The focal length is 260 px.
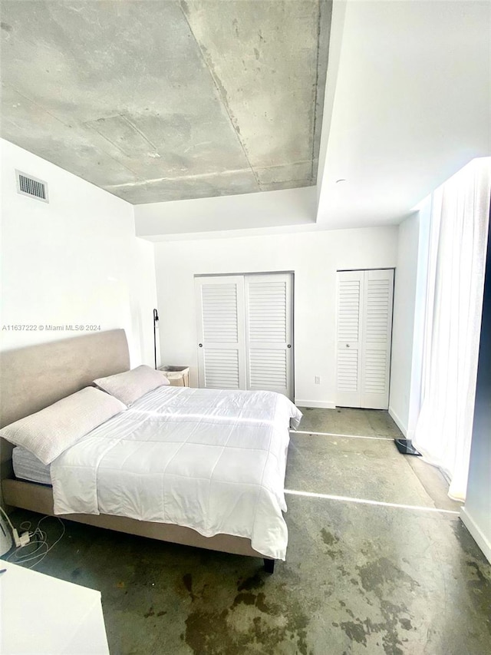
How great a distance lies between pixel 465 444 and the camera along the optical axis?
1.85 metres

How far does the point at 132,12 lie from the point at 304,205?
223 centimetres

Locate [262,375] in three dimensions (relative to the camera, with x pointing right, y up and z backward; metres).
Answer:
(0.26, -0.73, -3.89)

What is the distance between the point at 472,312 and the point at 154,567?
8.82 ft

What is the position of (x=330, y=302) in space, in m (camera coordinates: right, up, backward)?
(1.16, 0.33, -3.51)

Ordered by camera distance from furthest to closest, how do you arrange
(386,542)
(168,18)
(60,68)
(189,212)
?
(189,212) > (386,542) > (60,68) > (168,18)

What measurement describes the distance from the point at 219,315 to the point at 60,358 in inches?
83.7

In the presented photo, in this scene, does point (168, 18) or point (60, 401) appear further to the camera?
point (60, 401)

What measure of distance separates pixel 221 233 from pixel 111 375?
2.23 meters

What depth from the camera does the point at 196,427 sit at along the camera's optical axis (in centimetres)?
199

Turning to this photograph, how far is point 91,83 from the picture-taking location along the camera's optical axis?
4.71 feet

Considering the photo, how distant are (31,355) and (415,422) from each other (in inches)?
145

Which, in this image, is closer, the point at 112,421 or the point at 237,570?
the point at 237,570

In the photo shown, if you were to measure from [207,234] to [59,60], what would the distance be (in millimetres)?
2303

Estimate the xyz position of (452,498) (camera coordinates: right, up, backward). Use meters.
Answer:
(1.62, -1.34, -2.02)

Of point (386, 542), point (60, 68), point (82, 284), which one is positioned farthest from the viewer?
point (82, 284)

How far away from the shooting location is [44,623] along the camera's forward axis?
79cm

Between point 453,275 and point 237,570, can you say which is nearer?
point 237,570

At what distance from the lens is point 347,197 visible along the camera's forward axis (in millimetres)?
2275

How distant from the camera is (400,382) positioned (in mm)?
3092

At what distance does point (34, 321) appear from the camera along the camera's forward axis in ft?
6.84

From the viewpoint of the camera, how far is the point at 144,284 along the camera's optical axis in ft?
12.1

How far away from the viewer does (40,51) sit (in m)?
1.26
